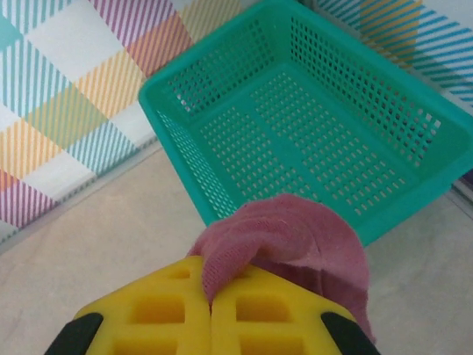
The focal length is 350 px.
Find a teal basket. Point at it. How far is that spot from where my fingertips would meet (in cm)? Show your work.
Where the fingertips would meet: pixel (210, 275), depth ≈ 9.3 cm
Teal basket: pixel (419, 122), depth ≈ 35.9 cm
Ahead = object depth - fingertip depth = 35.9 - 9.3 = 26.6 cm
Right of the fingertips ≈ 22.4 cm
Down from the fingertips ≈ -5.9 cm
Straight-line distance = √(ahead² + right² + down²) = √(26.6² + 22.4² + (-5.9)²) = 35.3 cm
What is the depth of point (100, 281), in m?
0.49
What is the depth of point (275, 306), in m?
0.07
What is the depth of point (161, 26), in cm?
47.7
